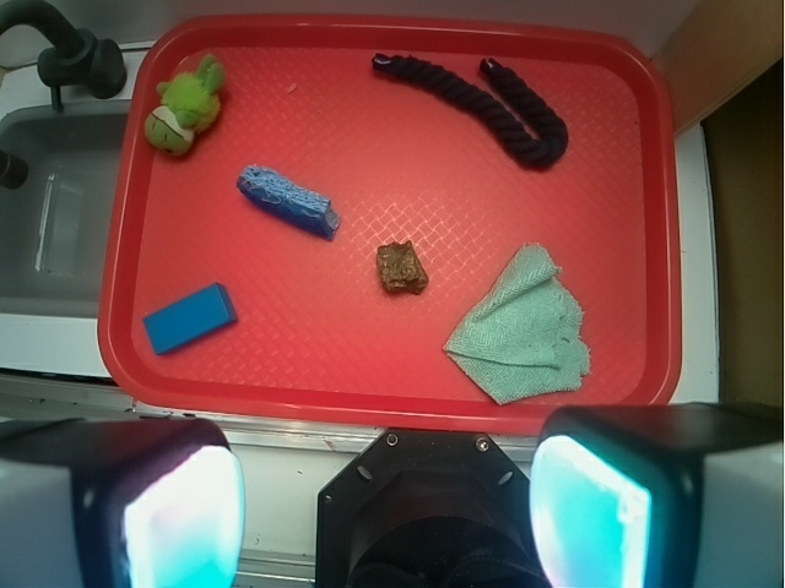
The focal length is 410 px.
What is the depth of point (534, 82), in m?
0.344
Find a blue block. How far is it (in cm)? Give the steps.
Position in the image: (188, 320)
Opposite edges: (149, 338), (229, 300)
Apparent span = √((229 - 149)² + (338 - 300)²) = 89 px
Actual span ≈ 7.3 cm
Depth = focal length × actual span / apparent span = 410 × 7.3 / 89 = 33.6 cm
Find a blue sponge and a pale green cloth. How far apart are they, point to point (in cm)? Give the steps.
Blue sponge: pixel (290, 201), depth ≈ 31.3 cm
Pale green cloth: pixel (521, 330), depth ≈ 31.3 cm
Gap across the image ≈ 20.6 cm
Depth gap = 31.3 - 31.3 = 0.0 cm
Distance = √(gap across the image² + depth gap²) = √(20.6² + 0.0²) = 20.6 cm
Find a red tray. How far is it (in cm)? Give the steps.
Position in the image: (368, 386)
Opposite edges: (116, 203), (677, 241)
Apparent span = √((677 - 116)² + (241 - 203)²) = 562 px
Actual span ≈ 46.1 cm
Depth = focal length × actual span / apparent span = 410 × 46.1 / 562 = 33.6 cm
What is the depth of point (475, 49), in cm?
34.6
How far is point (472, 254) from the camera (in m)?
0.331
